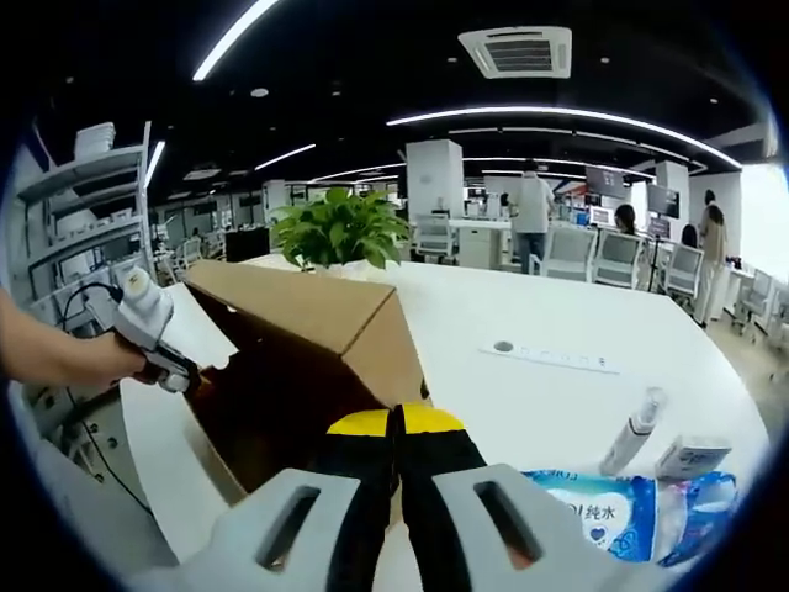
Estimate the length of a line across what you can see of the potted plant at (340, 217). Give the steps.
Real span: about 19.8 cm
Edges: (340, 187), (342, 265)
Apparent span = sqrt((342 - 340)^2 + (265 - 187)^2) = 78 px
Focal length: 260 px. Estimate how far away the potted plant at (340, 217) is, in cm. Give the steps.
Distance from the camera = focal length * real span / apparent span = 260 * 19.8 / 78 = 66.0 cm
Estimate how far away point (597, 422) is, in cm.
24.9
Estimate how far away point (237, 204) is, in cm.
548.3
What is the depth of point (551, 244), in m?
1.83
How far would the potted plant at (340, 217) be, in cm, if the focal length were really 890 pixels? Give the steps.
Distance from the camera = focal length * real span / apparent span = 890 * 19.8 / 78 = 225.9 cm
